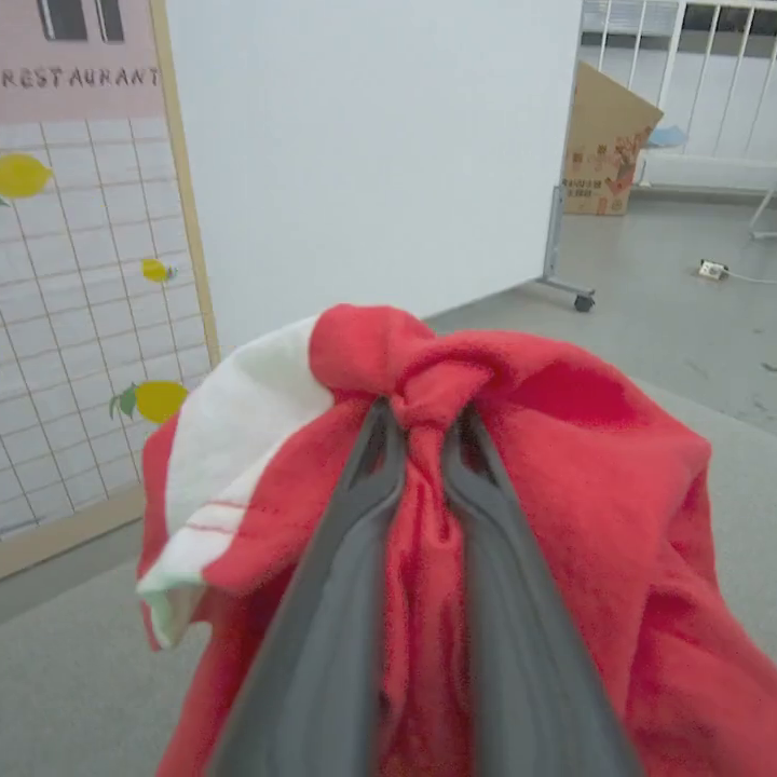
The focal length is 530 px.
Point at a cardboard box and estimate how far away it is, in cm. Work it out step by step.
Pixel: (615, 117)
Edges: (601, 213), (620, 84)
Size in pixels = sqrt((620 - 601)^2 + (213 - 84)^2) = 130 px
Real size: about 57.5 cm
Distance from the camera = focal length * real size / size in pixels = 530 * 57.5 / 130 = 234.4 cm
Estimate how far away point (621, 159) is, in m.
2.485
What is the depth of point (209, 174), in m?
0.897
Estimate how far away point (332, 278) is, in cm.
115.6
